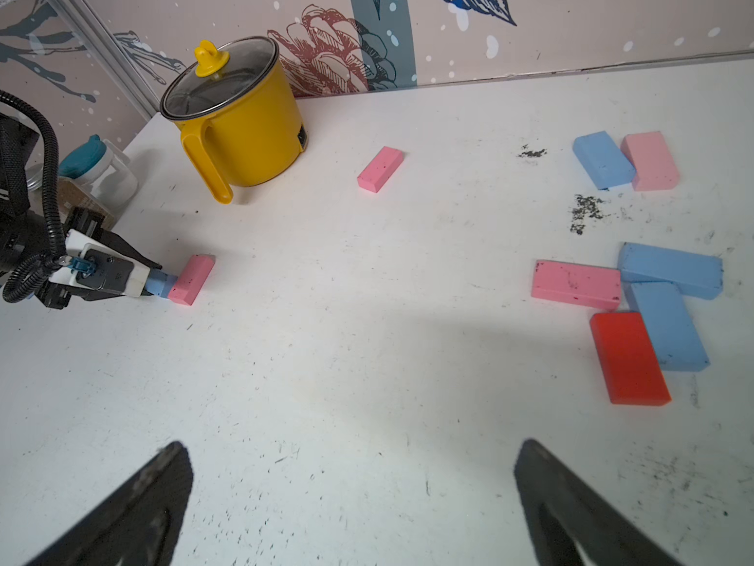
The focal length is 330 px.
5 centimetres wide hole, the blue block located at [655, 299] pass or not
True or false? true
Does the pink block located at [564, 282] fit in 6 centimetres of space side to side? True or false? true
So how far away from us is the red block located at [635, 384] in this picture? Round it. about 22 centimetres
